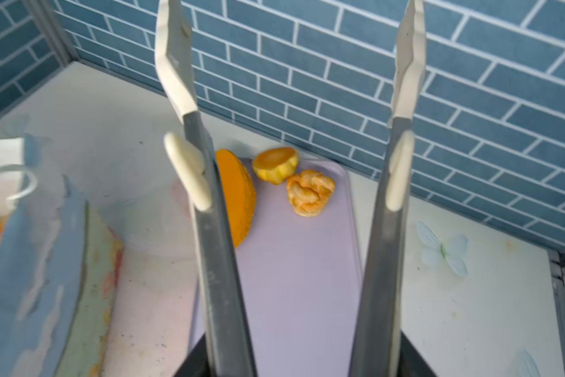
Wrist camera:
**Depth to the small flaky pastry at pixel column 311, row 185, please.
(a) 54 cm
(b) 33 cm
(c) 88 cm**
a

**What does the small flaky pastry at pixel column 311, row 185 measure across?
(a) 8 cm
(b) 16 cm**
a

